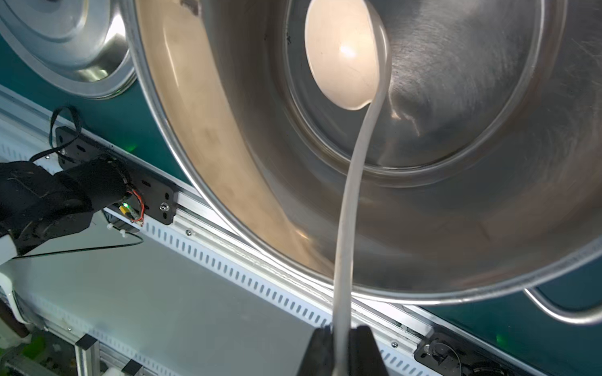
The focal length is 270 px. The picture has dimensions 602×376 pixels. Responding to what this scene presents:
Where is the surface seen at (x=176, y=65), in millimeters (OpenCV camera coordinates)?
(-69, -64, 165)

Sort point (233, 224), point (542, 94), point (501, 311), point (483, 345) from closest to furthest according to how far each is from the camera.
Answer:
point (233, 224), point (542, 94), point (501, 311), point (483, 345)

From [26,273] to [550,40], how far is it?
38.06 inches

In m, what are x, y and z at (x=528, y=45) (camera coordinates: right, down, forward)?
(0.199, -0.116, 0.215)

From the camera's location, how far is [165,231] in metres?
0.46

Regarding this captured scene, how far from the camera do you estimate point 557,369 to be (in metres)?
0.31

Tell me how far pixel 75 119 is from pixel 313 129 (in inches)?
13.88

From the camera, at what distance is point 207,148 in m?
0.18

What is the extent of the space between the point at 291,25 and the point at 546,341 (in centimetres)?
46.4

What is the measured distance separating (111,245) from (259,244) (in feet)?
1.53

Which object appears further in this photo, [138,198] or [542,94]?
[138,198]

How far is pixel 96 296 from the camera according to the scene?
0.60m

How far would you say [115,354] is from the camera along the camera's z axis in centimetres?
67.8

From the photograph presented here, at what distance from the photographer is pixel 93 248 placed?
54.2 cm

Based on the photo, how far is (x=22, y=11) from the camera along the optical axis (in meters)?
0.37

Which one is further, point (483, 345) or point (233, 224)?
point (483, 345)

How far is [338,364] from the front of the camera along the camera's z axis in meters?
0.07

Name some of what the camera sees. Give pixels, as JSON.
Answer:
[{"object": "spoon", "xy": [344, 46]}]
